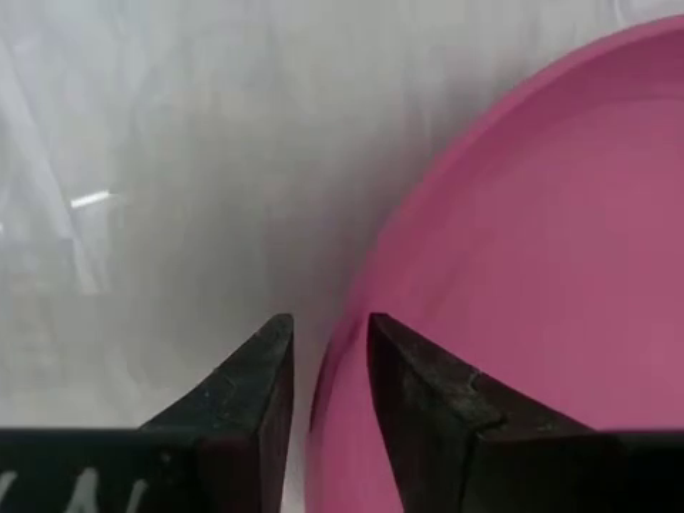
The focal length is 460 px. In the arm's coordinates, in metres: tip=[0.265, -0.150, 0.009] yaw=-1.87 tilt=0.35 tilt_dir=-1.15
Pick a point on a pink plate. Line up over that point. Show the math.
Pink plate: at (553, 261)
Going straight down, the gripper lands at: (332, 341)
Offset right in the picture ≈ 0.065 m
Offset up in the picture ≈ 0.016 m
Picture right, in the arm's axes = (cos(yaw), sin(yaw)) = (cos(-1.87), sin(-1.87)) = (-0.295, -0.956)
Picture up, in the arm's axes = (-sin(yaw), cos(yaw)) = (0.956, -0.295)
Move = offset right * picture right + offset up * picture up = 0.065 * (-0.295, -0.956) + 0.016 * (0.956, -0.295) = (-0.004, -0.067) m
New position = tip + move = (0.265, -0.150) + (-0.004, -0.067) = (0.261, -0.217) m
Distance to move = sqrt((-0.004)^2 + (-0.067)^2) = 0.067 m
Lined up before the move (within 0.02 m)? 0.067 >= 0.02, so no
